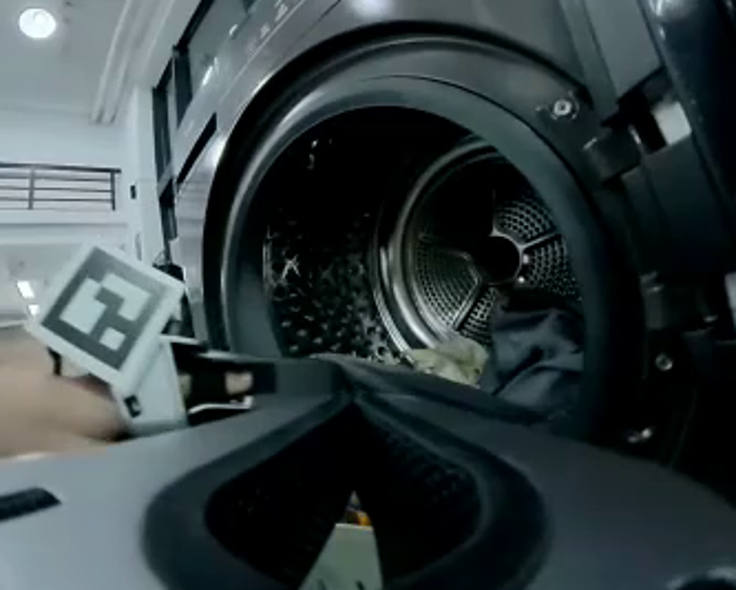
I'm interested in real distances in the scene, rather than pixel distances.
Based on this photo, what's the distance between pixel (586, 228) and pixel (524, 38)? 4.3 inches.
How far is pixel (524, 38) from me, looking through this camera? 5.5 inches.
What distance separates pixel (518, 204) from the camera? 23.5 inches.
In this image, is pixel (215, 317) over 34 inches away from the camera? No.
In this photo, does pixel (224, 341) lie less than 20 inches from the point the shot was taken from? Yes.
Measure the straight-line distance from pixel (215, 317) to pixel (111, 85). 240.4 inches.
